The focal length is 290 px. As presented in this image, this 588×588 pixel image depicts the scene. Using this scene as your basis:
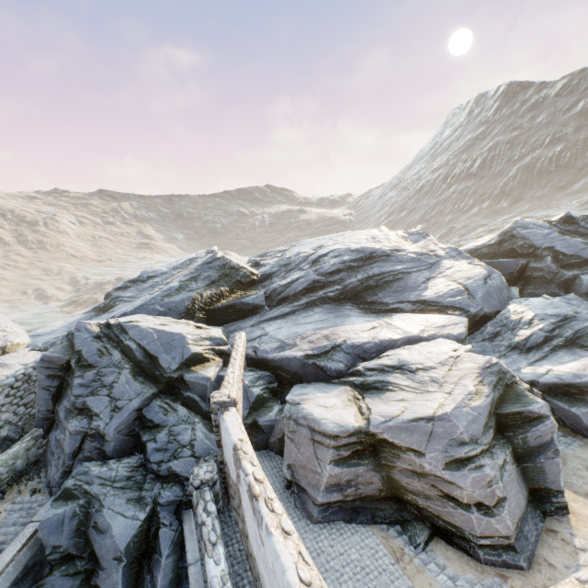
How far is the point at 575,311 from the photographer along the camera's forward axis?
13289mm

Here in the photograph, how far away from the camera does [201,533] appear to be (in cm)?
676

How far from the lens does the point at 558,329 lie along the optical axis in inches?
499

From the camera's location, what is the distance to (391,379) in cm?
933

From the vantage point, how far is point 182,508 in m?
8.42

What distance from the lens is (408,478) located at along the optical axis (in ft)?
23.8

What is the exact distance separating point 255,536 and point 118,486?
5.20 meters

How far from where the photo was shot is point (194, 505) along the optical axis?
7676 mm

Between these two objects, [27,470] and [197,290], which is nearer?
[27,470]

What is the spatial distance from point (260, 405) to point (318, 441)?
3.64 m

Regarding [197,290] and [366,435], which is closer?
[366,435]

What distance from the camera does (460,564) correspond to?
6.59 m

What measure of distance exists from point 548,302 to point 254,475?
15993mm

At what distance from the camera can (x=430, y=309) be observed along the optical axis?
1428 centimetres

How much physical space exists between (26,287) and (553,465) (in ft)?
334

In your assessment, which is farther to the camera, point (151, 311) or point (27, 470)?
point (151, 311)

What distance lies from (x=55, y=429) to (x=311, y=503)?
9839 millimetres

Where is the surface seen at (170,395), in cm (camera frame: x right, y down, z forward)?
(-436, 358, 1038)

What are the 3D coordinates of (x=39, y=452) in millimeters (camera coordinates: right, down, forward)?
(-9552, 5959, 11055)

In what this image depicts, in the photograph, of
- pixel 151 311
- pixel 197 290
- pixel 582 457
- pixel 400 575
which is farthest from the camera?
pixel 197 290

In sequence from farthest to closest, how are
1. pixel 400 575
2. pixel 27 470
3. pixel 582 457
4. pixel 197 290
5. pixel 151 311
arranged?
pixel 197 290 > pixel 151 311 > pixel 27 470 > pixel 582 457 > pixel 400 575

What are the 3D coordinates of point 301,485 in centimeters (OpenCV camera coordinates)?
(22, 546, 838)

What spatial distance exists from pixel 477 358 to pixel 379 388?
3035mm
